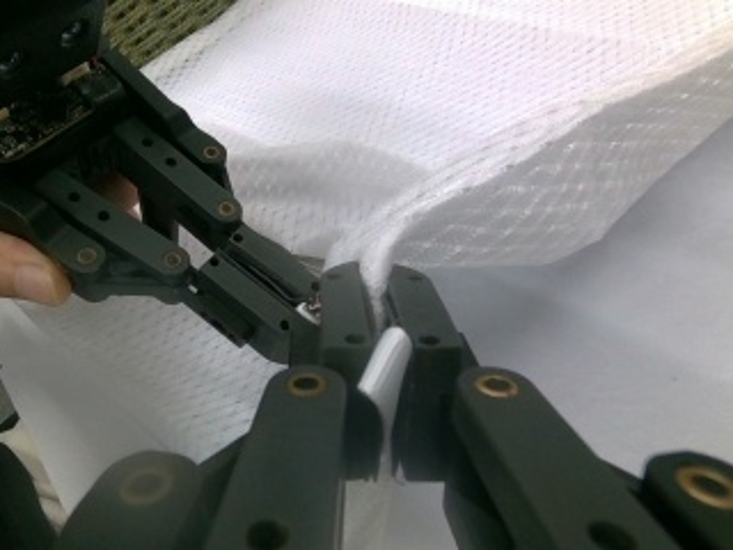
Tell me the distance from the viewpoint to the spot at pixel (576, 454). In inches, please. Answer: 2.3
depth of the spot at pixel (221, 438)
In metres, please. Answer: 0.180
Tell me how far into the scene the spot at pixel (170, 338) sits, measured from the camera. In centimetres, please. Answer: 21.4
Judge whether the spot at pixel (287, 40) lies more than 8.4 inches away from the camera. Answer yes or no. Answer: Yes
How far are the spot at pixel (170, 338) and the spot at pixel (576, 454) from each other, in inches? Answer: 7.5
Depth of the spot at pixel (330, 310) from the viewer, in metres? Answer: 0.091
